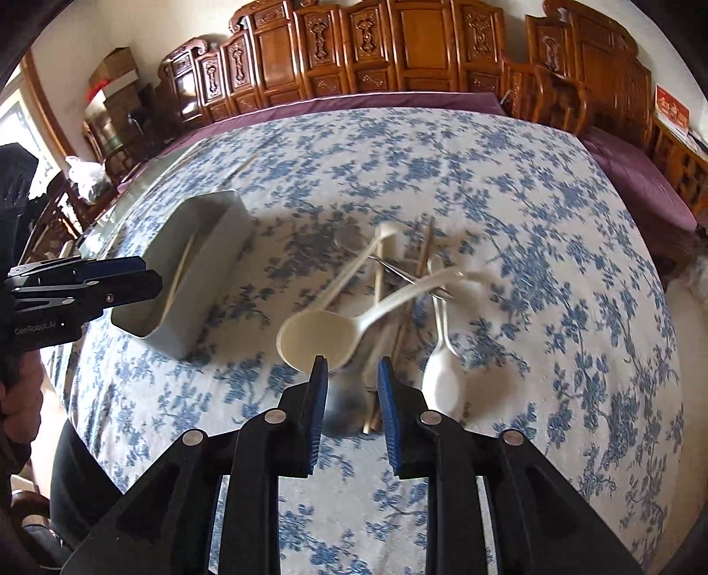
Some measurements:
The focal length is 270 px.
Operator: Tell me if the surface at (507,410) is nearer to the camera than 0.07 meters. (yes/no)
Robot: No
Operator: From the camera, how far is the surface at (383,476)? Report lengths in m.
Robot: The picture puts the surface at (383,476) at a depth of 0.160 meters.
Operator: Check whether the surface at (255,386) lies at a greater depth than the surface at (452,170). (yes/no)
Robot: No
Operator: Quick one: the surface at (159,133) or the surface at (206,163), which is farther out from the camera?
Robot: Looking at the surface at (206,163) and the surface at (159,133), the one further back is the surface at (159,133).
